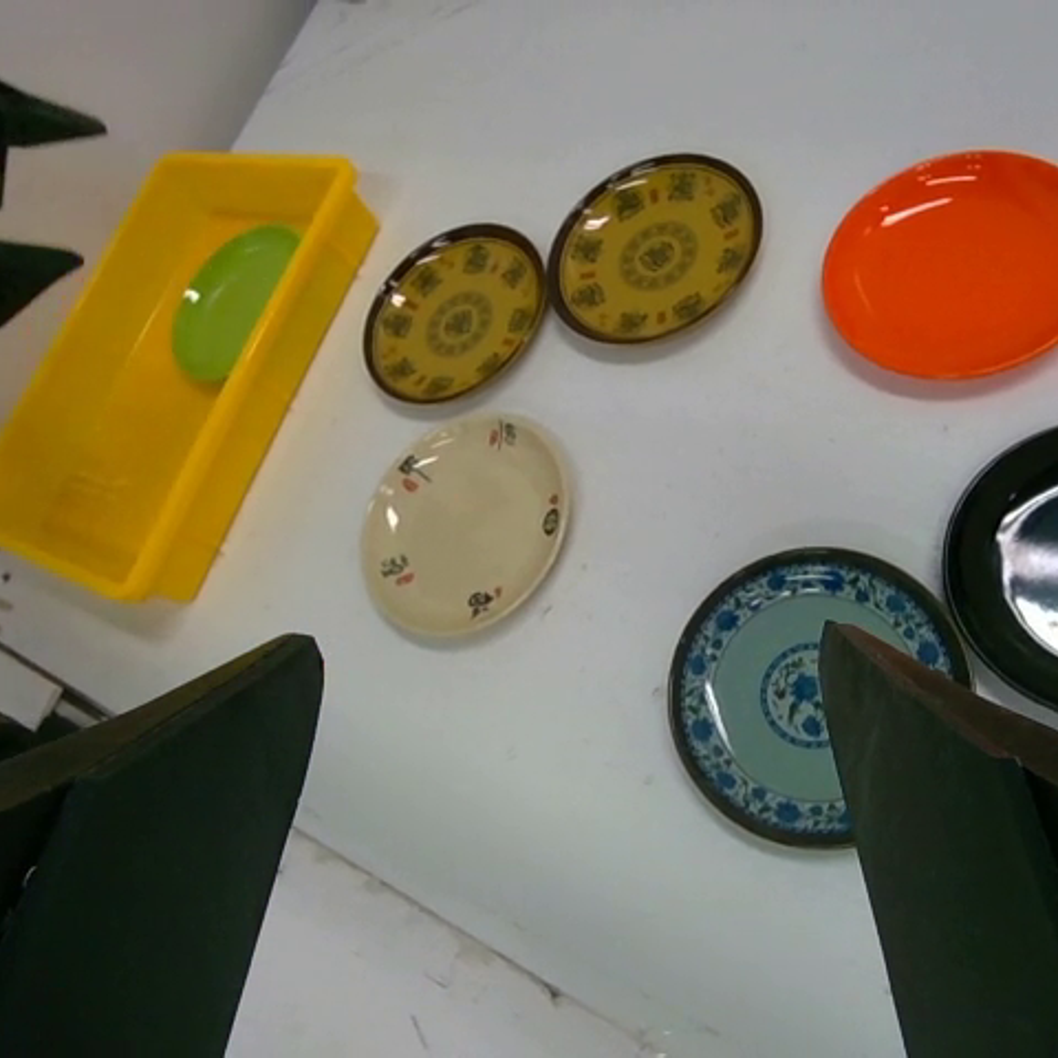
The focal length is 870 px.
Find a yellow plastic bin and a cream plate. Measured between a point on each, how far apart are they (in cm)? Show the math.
Yellow plastic bin: at (122, 463), depth ≈ 72.8 cm
Cream plate: at (466, 519), depth ≈ 57.0 cm
Gap across the image ≈ 31.8 cm
Depth gap = 72.8 - 57.0 = 15.8 cm
Distance = sqrt(gap across the image^2 + depth gap^2) = sqrt(31.8^2 + 15.8^2) = 35.5 cm
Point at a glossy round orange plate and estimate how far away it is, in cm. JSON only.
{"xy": [970, 263], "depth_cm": 49.5}
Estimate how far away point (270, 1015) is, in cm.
49.8
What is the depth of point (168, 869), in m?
0.097
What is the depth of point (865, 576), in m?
0.451
